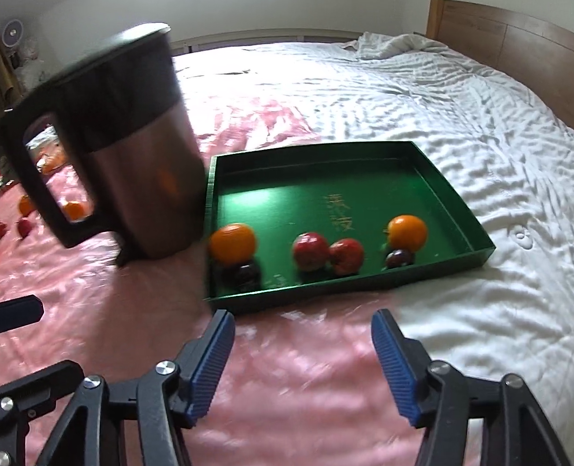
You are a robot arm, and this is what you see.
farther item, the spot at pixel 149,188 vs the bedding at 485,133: bedding at 485,133
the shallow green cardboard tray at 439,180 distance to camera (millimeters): 325
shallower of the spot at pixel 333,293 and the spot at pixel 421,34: spot at pixel 333,293
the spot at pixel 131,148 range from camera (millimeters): 196
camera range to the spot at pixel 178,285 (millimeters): 248
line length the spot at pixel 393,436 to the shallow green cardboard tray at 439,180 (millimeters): 317
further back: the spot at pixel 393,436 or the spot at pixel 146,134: spot at pixel 146,134
